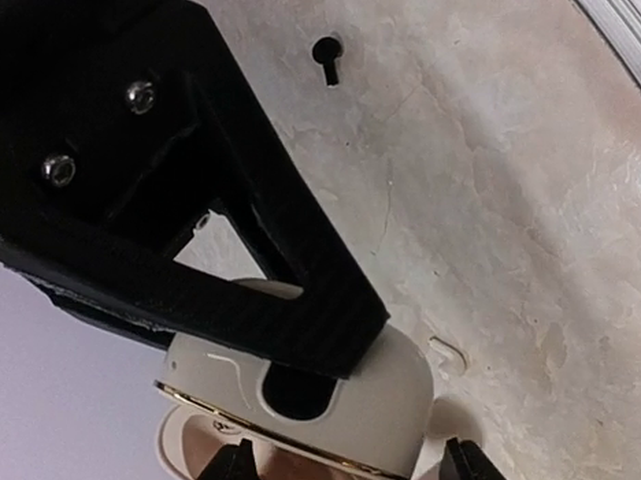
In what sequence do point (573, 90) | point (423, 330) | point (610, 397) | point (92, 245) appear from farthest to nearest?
point (423, 330) → point (610, 397) → point (573, 90) → point (92, 245)

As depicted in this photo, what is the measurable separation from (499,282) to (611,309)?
6.6 centimetres

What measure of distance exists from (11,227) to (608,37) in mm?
209

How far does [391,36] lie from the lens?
24.5cm

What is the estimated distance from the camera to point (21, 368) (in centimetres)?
63.4

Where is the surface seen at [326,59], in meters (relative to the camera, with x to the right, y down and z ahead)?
(0.003, -0.108, 0.277)

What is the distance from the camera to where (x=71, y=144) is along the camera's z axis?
7.8 centimetres

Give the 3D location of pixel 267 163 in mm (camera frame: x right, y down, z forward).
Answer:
(-10, -14, 90)

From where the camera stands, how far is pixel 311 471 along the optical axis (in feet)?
0.325

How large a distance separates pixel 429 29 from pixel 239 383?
20.7cm

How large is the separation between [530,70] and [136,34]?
0.174 metres

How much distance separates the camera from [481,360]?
0.284 m

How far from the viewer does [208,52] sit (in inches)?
3.57

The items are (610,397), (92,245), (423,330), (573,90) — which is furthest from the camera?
(423,330)

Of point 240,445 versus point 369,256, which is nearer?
point 240,445

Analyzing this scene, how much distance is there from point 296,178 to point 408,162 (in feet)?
0.626

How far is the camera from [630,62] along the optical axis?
6.24 inches

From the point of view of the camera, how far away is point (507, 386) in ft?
0.900

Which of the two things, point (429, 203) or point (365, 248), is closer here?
point (429, 203)

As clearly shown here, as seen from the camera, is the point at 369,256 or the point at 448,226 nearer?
the point at 448,226

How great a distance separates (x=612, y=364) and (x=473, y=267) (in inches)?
3.77

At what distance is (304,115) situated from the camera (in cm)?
32.3

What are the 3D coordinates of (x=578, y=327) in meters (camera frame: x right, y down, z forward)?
(0.133, 0.046, 0.223)
